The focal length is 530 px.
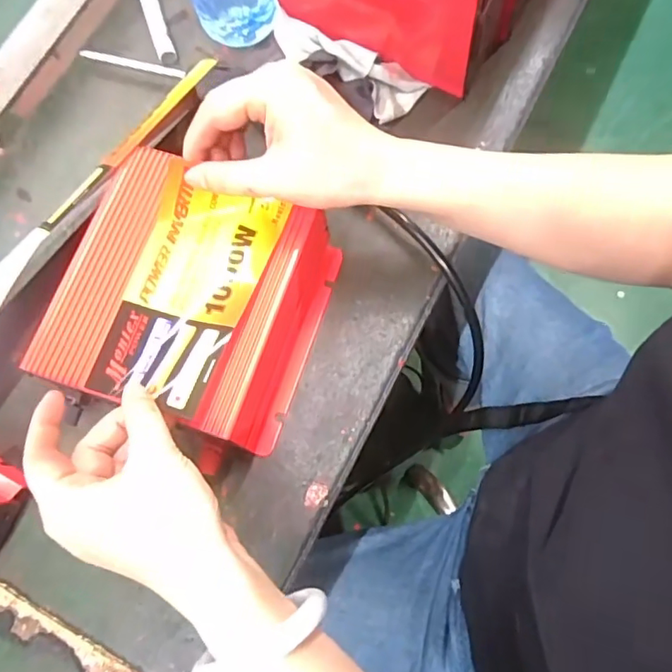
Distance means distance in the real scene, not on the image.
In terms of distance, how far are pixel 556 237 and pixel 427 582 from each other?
0.33m

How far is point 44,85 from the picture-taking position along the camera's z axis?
470mm

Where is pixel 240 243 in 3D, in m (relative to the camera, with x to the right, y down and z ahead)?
(-0.061, -0.058, 0.345)

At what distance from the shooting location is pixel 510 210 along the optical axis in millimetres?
332

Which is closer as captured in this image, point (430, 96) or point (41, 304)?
point (41, 304)

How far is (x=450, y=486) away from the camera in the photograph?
1.03 m

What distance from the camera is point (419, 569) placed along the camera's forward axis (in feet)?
1.62

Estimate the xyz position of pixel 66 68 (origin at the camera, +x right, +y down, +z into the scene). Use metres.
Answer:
(-0.230, -0.226, 0.472)

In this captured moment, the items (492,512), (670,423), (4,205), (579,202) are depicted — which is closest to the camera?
(670,423)

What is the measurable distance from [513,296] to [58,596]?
519mm

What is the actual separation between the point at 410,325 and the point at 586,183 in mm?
144

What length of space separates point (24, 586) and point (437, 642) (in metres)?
0.32

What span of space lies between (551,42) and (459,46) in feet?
0.42

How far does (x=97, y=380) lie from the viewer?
0.32 metres

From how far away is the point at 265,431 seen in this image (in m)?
0.37

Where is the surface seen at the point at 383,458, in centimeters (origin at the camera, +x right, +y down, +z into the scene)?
(9.4, 24.4, 104.0)

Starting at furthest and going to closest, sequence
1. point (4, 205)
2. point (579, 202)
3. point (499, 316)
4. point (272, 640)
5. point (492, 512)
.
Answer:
point (499, 316), point (4, 205), point (492, 512), point (579, 202), point (272, 640)

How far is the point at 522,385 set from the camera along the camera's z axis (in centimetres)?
55.7

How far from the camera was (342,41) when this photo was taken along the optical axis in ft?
1.46

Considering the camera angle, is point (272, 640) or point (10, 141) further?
point (10, 141)

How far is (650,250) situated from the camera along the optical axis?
0.34 meters

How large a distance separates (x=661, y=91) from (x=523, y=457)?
120.6cm

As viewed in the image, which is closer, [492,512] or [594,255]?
[594,255]
